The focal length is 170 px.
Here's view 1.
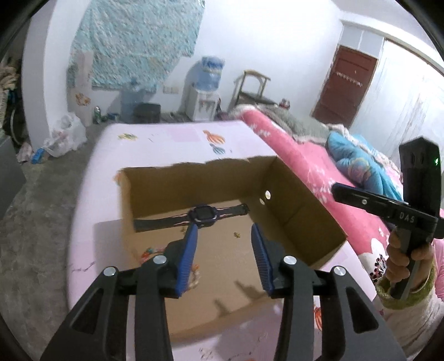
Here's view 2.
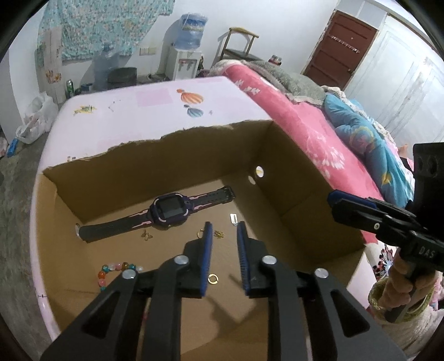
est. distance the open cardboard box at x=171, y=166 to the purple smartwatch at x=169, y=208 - 55 millimeters
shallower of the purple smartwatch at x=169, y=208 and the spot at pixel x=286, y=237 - The purple smartwatch at x=169, y=208
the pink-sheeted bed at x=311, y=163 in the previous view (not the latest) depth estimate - 545 millimeters
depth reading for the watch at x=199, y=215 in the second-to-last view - 306 millimeters
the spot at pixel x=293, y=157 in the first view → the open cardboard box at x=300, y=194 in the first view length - 294 millimeters
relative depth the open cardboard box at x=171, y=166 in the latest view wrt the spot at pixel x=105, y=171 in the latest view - 56 millimeters
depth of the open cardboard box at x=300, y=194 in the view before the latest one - 296 millimeters
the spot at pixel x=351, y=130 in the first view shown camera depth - 1956 millimeters
